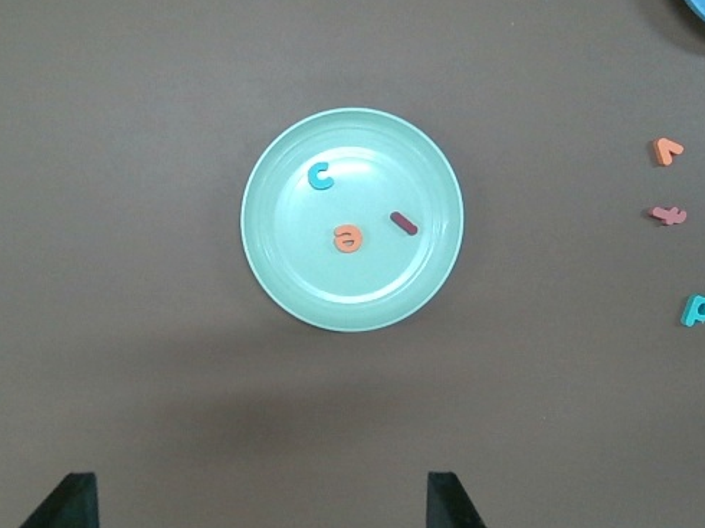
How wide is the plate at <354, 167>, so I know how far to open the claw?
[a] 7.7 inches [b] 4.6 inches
[a] 7.7 inches
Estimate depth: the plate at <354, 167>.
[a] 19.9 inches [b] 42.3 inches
[a] 19.9 inches
